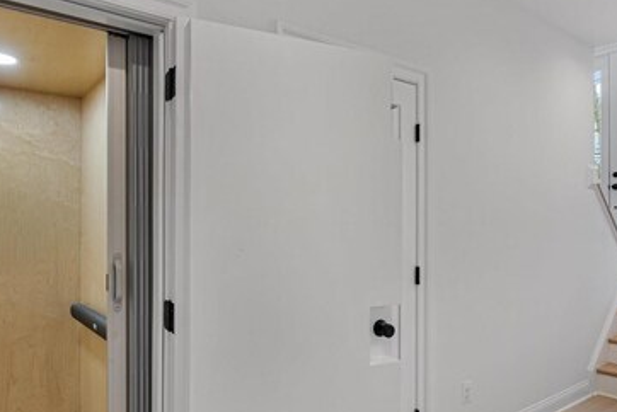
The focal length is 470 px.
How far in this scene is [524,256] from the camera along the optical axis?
10.3ft

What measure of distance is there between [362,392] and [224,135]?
1094 millimetres

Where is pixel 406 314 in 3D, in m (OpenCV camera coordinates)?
(0.47, 0.54, 2.38)

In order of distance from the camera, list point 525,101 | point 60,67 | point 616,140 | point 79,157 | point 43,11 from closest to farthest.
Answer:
point 43,11 < point 60,67 < point 79,157 < point 525,101 < point 616,140

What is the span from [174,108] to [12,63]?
51.9 inches

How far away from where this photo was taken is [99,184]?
8.17ft

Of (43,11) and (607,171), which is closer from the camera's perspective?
(43,11)

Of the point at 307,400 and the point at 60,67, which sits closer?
the point at 307,400

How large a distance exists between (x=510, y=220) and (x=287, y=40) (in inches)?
78.7

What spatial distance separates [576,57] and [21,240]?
4052 millimetres

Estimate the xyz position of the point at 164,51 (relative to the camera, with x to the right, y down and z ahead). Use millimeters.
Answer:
(-503, -528, 1601)

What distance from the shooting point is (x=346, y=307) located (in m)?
1.77

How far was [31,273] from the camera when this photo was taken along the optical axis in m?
2.56

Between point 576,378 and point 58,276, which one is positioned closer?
point 58,276

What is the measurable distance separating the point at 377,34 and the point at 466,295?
4.81ft

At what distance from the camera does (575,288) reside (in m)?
3.67

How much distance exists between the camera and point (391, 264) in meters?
1.89

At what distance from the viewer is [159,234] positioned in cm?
157

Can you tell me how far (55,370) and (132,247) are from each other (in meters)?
1.53

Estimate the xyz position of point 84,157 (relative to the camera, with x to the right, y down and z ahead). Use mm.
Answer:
(-1348, -288, 2700)

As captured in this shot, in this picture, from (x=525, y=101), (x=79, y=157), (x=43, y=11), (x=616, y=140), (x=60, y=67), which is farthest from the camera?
(x=616, y=140)

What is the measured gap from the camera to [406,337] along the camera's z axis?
2.39 meters

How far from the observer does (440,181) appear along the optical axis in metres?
2.57
